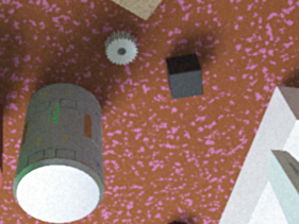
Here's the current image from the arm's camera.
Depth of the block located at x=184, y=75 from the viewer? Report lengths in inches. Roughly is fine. 17
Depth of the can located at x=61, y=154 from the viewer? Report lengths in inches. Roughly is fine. 14
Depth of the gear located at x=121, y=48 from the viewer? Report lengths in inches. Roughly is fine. 17
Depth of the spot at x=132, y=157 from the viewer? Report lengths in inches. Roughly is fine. 20
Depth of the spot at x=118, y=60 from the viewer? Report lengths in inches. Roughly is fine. 17
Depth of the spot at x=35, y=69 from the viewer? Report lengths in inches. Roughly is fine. 17
